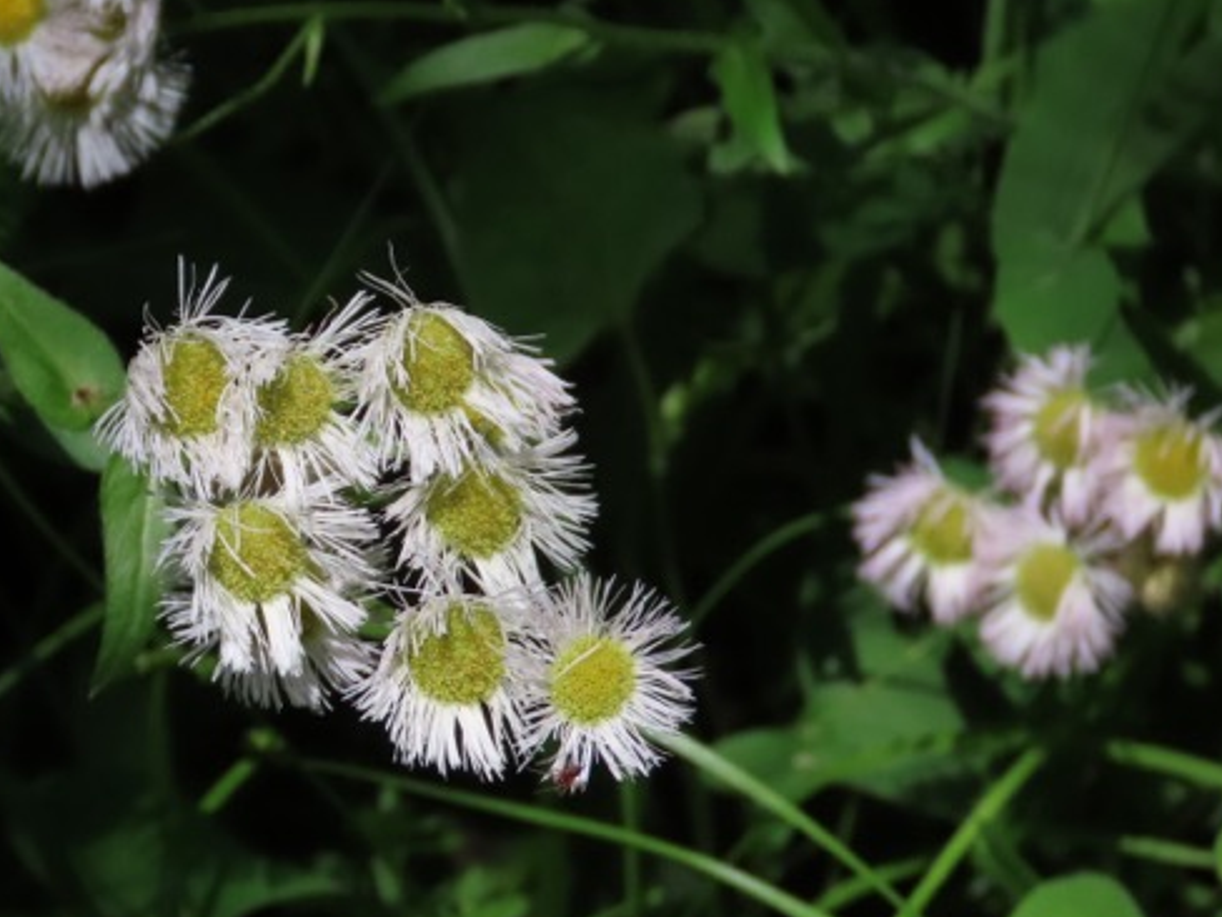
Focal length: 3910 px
- From this vantage point, how far off is the cluster of white flowers at (x=396, y=534), in centimetres? Say it as you would aloud.
- Thirty-four centimetres
- How far away does the pink-tinged flower at (x=922, y=539) sit from the point where this was shot, in centimetres? Say it as you would aloud.
- Forty centimetres
- Checking: how far is the pink-tinged flower at (x=922, y=539) from the cluster of white flowers at (x=396, y=534), in centimetres? Say it as you would aloud.
- Eight centimetres
